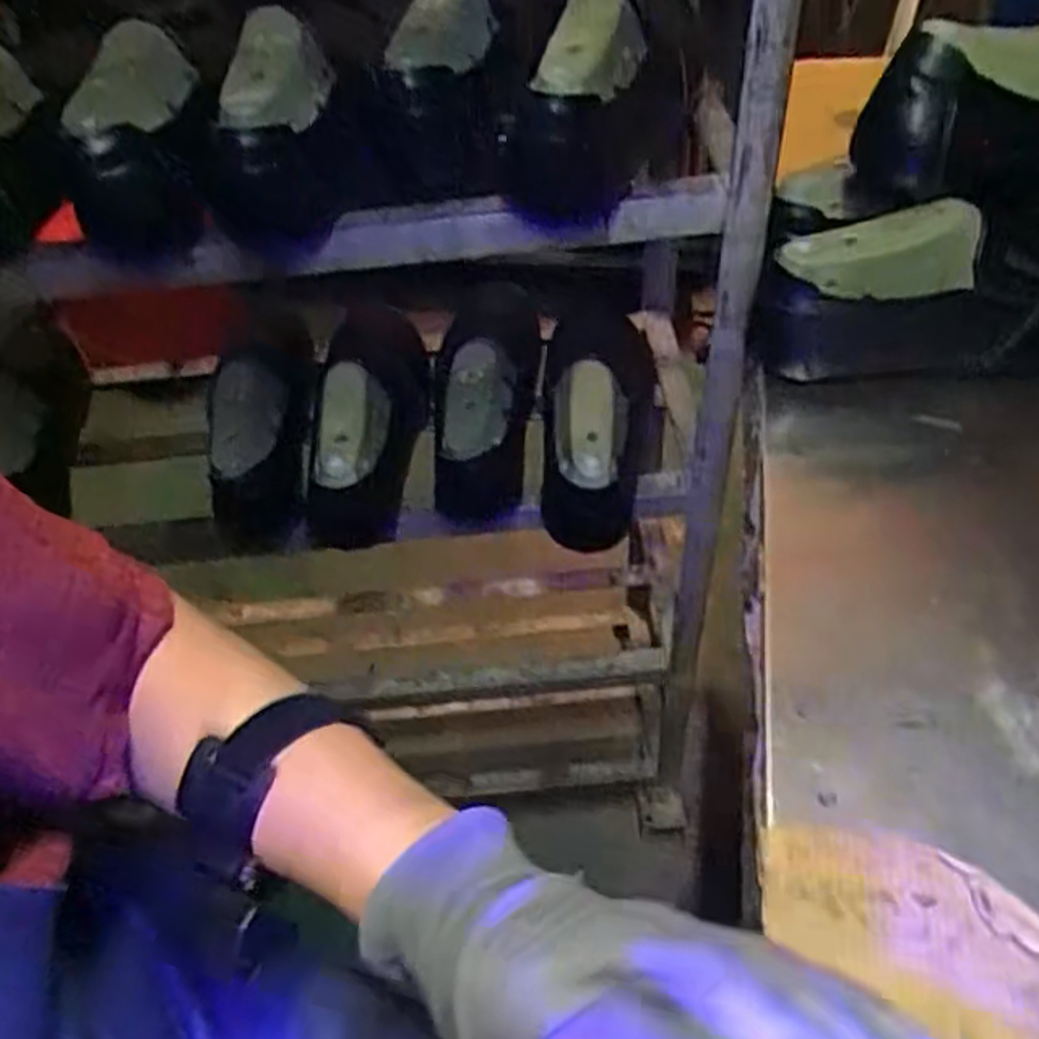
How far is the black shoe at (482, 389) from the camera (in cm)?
75.5
